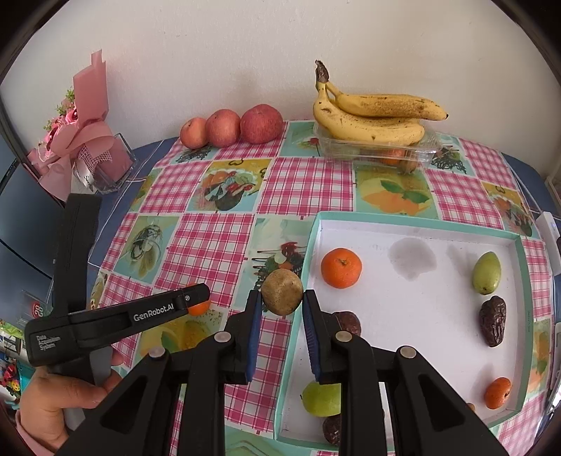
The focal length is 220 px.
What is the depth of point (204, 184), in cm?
33.0
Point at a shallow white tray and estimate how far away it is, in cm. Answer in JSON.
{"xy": [413, 301], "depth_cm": 18.1}
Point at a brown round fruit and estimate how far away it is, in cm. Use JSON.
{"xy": [282, 292], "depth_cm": 11.2}
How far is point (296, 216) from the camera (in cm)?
26.3
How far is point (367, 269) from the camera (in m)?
0.209
